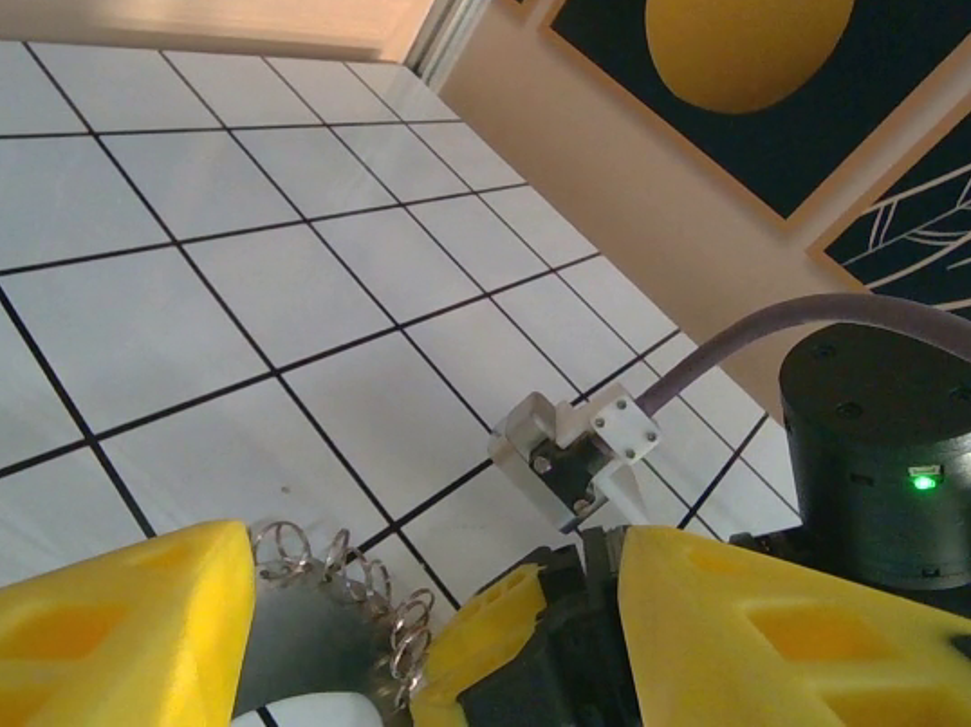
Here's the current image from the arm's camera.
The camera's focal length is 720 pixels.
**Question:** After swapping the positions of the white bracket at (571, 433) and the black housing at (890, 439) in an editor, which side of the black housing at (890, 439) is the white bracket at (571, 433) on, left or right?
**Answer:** right

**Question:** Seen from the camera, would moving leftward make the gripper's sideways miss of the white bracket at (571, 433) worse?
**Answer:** yes

